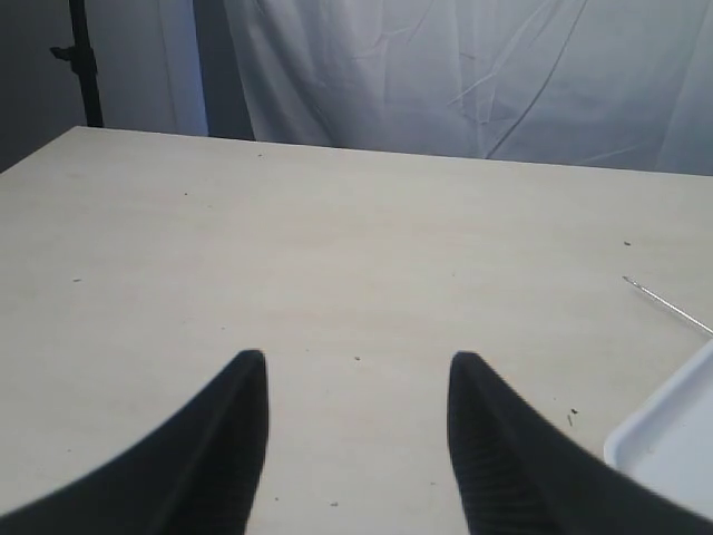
A straight line from pixel x=371, y=37 to the dark stand near x=79, y=55 would be 15 inches long.
From where the picture was taken, the dark stand near x=79, y=55 is about 28 inches away.
The z-distance from the camera to pixel x=635, y=352 is 15 inches.
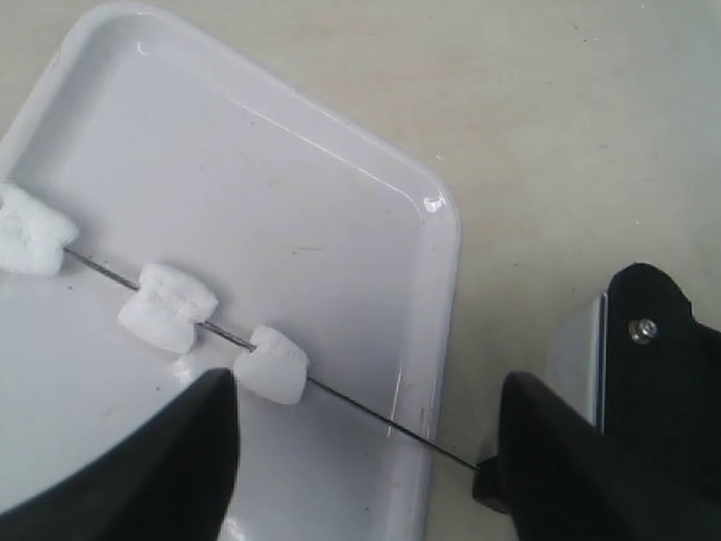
A straight line from the skewer near x=367, y=411 to pixel x=500, y=366 would be 3 inches long.
From where the picture was taken, pixel x=500, y=366 is about 12 inches away.
The z-distance from the camera to pixel x=143, y=110 is 9 inches.
